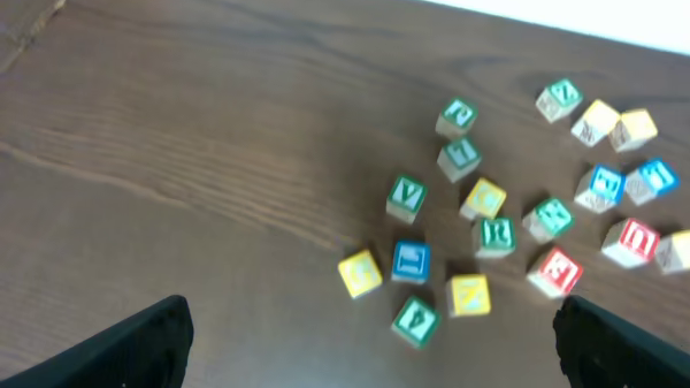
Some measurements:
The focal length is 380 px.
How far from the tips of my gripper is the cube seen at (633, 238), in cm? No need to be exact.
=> Around 34 cm to the cube seen at (633, 238).
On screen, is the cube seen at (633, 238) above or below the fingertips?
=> In the shot, the cube seen at (633, 238) is above the fingertips.
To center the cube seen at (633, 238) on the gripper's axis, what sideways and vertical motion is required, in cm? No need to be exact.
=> Aligning the claw with the cube seen at (633, 238) in the gripper frame takes 24 cm to the right and 12 cm down.
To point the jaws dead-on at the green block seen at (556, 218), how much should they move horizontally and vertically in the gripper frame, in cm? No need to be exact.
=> Go 17 cm to the right and 11 cm down.
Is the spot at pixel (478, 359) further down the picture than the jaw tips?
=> Yes.
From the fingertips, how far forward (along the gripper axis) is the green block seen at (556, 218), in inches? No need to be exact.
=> Looks like 9 in.
